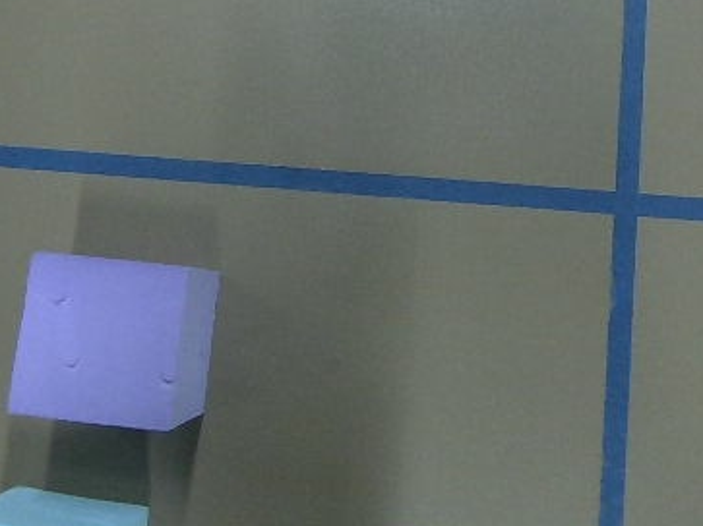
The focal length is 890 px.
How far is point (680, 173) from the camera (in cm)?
38.7
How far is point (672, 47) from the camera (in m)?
0.397
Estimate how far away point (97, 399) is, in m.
0.327
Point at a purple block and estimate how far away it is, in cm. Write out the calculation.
Pixel: (113, 347)
Opposite edges: (20, 331), (207, 353)
Apparent size = √((207 − 20)² + (353 − 331)²) = 188 px
Real size ≈ 7.3 cm
Distance = focal length × real size / apparent size = 890 × 7.3 / 188 = 34.6 cm
